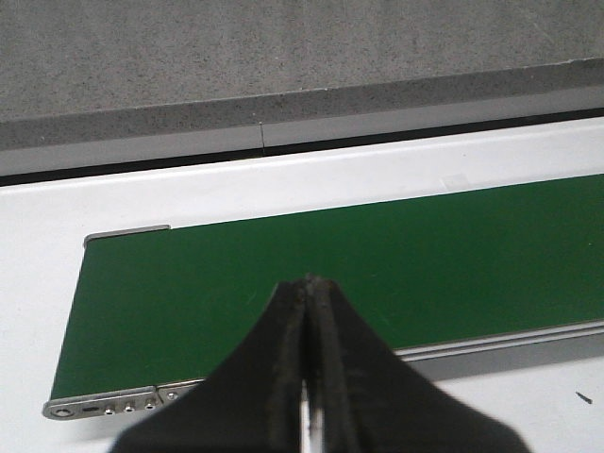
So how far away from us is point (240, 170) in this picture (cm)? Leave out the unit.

58.8

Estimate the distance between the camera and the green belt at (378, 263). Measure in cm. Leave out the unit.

39.8

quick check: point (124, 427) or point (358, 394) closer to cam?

point (358, 394)

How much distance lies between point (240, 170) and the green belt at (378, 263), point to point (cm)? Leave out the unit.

25.7

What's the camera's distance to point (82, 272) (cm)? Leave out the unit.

40.7

